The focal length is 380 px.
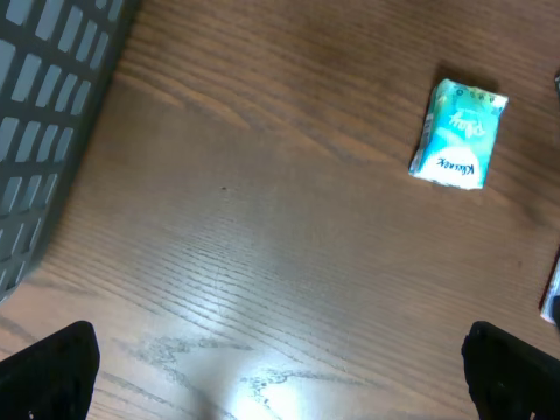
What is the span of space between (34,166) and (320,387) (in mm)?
288

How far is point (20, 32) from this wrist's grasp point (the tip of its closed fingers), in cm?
19.4

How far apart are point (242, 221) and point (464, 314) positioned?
0.21 m

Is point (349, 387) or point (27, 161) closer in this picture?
point (27, 161)

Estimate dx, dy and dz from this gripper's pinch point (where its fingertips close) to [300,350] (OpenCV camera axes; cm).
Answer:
(2.0, 9.1, 24.1)

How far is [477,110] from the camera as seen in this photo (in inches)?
11.13

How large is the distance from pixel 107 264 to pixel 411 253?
266mm

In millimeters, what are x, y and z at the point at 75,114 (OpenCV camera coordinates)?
(-149, -69, 274)

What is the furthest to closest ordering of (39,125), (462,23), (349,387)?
(349,387), (462,23), (39,125)

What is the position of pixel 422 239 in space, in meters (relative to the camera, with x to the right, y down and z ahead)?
(0.122, 0.025, 0.325)

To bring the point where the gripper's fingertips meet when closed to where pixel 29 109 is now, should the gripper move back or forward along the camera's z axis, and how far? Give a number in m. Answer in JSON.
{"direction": "forward", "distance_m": 0.119}

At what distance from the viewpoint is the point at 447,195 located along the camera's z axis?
0.32 metres

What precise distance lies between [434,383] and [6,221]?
0.36 m

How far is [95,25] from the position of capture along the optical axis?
248 millimetres

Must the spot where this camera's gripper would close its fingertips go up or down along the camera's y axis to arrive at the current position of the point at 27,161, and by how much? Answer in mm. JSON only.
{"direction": "up", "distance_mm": 64}

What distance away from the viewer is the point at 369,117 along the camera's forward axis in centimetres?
31.8

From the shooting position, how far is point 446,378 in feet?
1.09

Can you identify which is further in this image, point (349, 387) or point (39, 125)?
point (349, 387)

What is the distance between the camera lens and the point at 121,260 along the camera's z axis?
334 mm

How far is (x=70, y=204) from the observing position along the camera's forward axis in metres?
0.33

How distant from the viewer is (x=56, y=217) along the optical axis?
0.32 metres

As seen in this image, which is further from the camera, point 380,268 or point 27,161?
point 380,268

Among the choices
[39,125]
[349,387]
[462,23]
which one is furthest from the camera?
[349,387]

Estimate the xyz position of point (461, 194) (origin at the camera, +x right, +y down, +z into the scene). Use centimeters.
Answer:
(15.4, -1.3, 32.0)

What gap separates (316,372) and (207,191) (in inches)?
7.37

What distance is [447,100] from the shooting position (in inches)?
11.22

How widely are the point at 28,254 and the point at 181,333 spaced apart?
13.9cm
